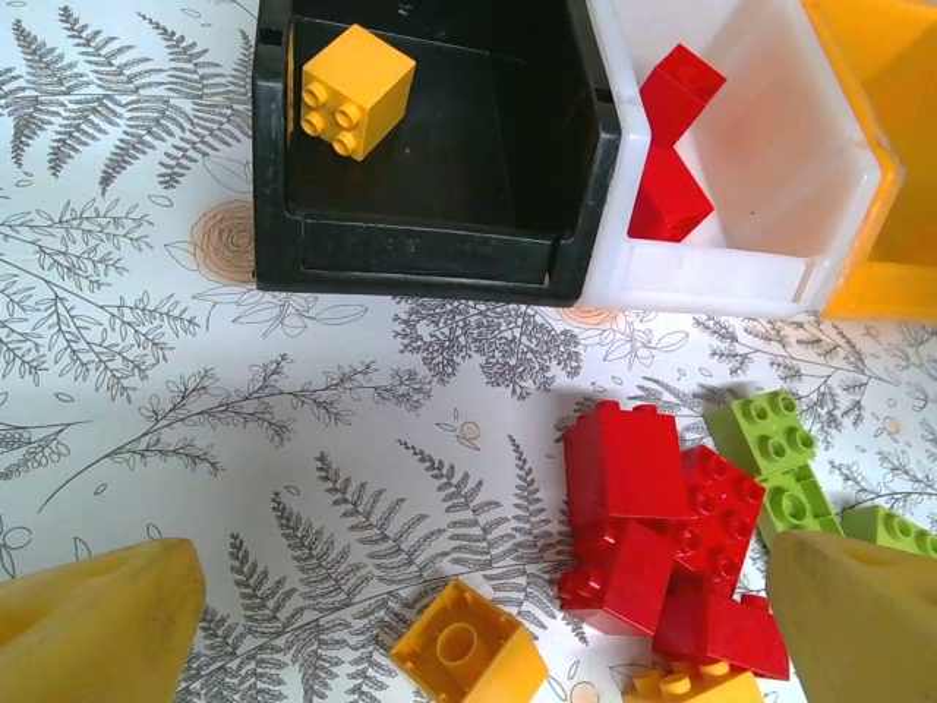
Which way could the long green brick at column 759, row 432 slide in the image and risk hitting the orange-yellow plastic block at column 466, row 652, left or right?
A. left
B. right
A
If a tool sweeps the long green brick at column 759, row 432 rightward in the camera image, does the long green brick at column 759, row 432 get closer to the orange-yellow plastic block at column 466, row 652?
A. yes
B. no
B
Would the small red plastic brick at column 617, row 586 have to move leftward in the picture to reach its centre?
A. yes
B. no
A
